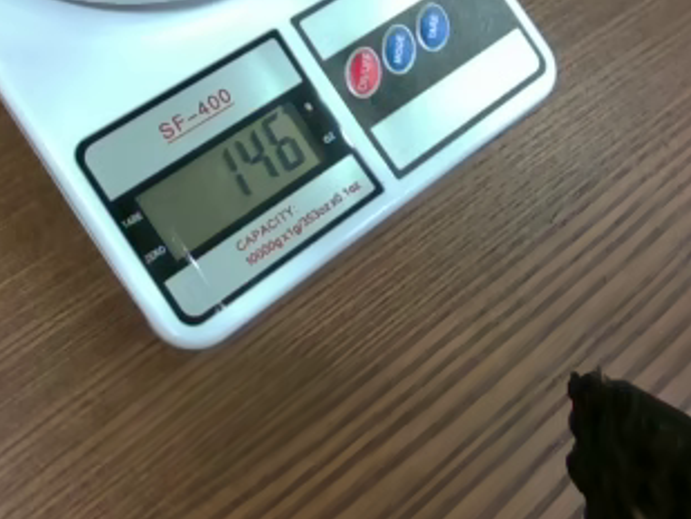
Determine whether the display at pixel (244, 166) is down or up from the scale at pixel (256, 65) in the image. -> Down
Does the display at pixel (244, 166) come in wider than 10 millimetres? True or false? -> True
